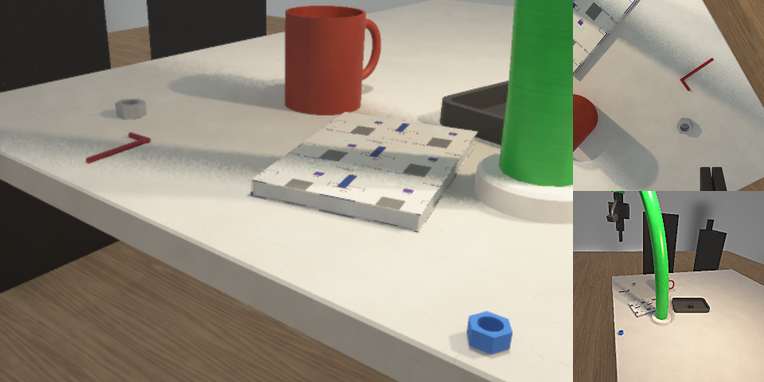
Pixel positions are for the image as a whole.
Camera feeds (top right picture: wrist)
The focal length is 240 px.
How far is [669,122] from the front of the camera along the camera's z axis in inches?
17.31

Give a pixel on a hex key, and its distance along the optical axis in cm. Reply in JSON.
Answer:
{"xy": [693, 72], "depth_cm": 40.4}

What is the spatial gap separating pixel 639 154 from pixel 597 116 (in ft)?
0.345

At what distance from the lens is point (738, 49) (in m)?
1.208

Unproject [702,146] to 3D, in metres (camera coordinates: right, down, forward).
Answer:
(0.065, 0.097, 0.448)

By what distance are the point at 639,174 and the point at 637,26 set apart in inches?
11.05

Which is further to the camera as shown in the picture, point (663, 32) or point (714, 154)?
point (714, 154)

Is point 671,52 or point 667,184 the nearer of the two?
point 671,52

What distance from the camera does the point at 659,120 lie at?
44.0 centimetres

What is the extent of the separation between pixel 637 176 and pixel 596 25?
289 millimetres

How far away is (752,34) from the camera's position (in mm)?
1179

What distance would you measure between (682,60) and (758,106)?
0.519 feet

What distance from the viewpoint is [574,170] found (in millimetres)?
487

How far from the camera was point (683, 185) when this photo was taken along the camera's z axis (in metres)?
0.477

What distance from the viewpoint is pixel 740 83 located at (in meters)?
0.407

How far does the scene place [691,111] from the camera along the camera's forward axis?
1.410 ft

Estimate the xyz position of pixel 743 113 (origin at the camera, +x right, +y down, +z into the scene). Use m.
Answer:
(0.135, 0.032, 0.422)

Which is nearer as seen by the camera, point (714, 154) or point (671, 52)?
point (671, 52)

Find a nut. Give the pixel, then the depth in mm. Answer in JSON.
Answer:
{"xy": [685, 130], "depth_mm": 433}
